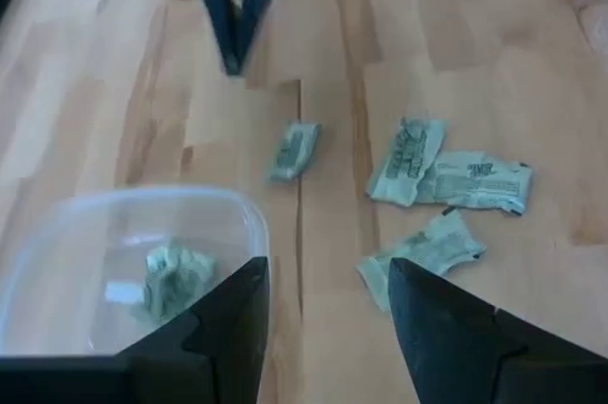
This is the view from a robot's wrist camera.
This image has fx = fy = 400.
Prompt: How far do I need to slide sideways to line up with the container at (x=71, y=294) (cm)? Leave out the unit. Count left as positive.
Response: 15.1

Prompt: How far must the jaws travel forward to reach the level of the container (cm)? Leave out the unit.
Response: 11.8

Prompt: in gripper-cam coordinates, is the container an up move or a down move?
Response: down

